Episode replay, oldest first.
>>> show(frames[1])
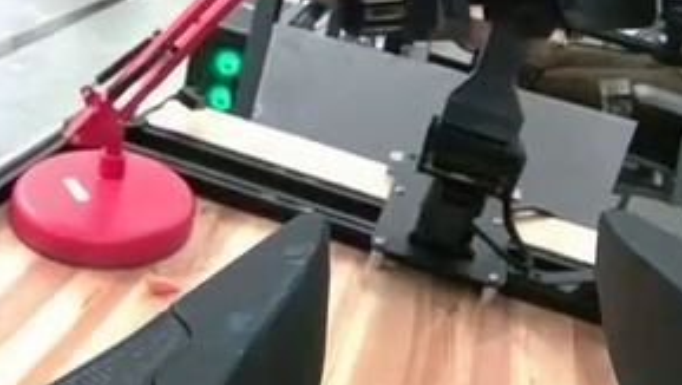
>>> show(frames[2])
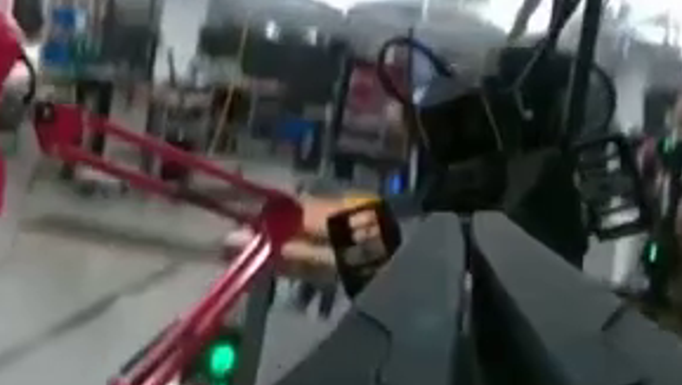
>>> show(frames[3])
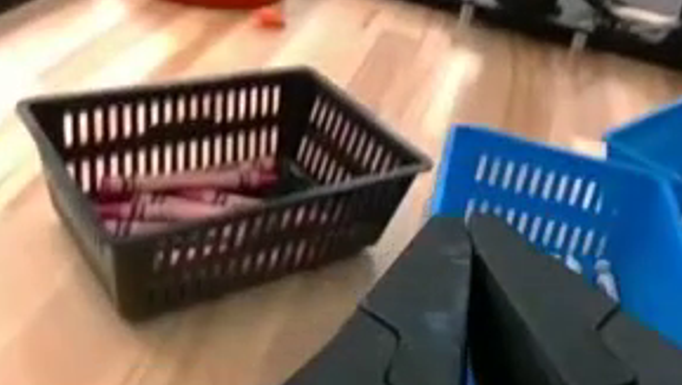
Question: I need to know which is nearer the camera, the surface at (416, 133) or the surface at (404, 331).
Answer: surface at (404, 331)

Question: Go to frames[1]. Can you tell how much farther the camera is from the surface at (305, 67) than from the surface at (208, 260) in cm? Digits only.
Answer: 102

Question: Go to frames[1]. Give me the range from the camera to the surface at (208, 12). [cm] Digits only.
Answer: 65

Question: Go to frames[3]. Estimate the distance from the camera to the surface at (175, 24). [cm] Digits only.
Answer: 58

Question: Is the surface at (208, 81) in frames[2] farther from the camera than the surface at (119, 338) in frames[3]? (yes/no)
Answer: yes

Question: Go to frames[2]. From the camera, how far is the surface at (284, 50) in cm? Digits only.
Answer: 518

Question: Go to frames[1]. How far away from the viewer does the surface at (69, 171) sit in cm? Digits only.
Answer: 68

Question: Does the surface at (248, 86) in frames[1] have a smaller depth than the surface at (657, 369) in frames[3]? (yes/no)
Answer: no

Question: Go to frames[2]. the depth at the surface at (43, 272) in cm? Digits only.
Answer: 439

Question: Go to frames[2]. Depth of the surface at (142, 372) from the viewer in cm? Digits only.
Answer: 71

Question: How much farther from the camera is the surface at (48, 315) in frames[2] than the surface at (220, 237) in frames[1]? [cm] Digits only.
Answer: 309

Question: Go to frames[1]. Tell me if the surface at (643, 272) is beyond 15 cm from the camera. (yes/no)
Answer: no

